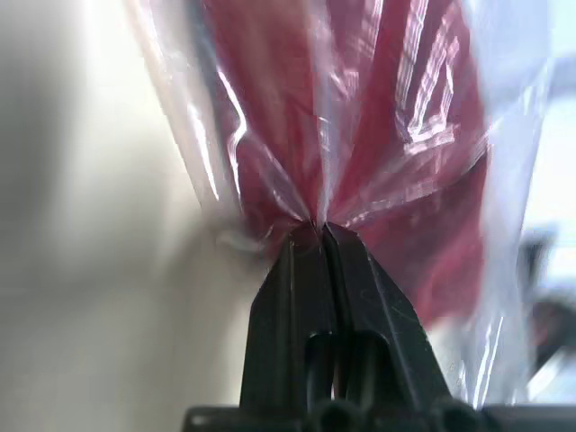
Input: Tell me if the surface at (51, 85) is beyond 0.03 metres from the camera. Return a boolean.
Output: true
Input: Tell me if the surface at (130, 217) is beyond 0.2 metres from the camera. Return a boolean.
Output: false
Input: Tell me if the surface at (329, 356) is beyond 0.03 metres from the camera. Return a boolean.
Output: true
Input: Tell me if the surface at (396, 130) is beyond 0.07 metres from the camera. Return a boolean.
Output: true
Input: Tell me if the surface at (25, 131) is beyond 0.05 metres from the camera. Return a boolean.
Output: true
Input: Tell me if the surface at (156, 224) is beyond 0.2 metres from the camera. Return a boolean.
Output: false
